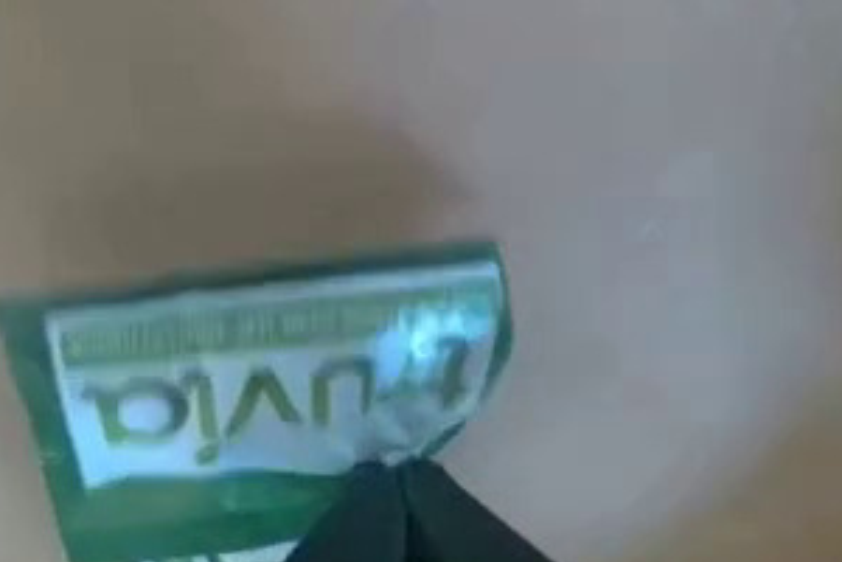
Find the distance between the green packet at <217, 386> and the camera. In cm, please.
9.3
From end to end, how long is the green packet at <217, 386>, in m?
0.048
